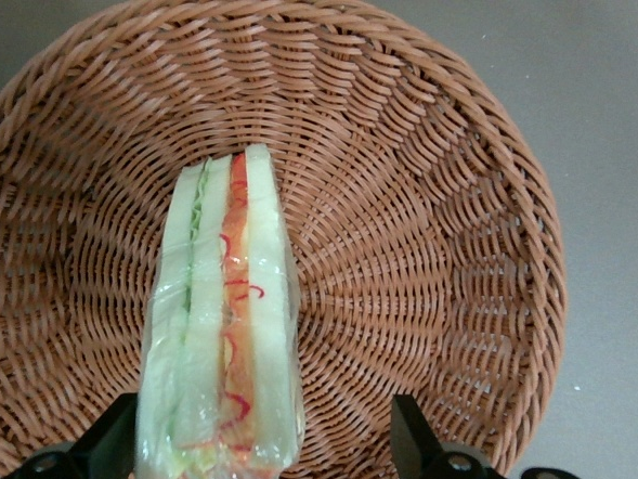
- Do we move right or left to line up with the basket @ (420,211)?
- Right
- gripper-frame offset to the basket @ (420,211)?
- Right by 7.7 centimeters, up by 7.0 centimeters, forward by 7.7 centimeters
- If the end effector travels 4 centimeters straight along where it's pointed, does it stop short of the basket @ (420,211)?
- Yes
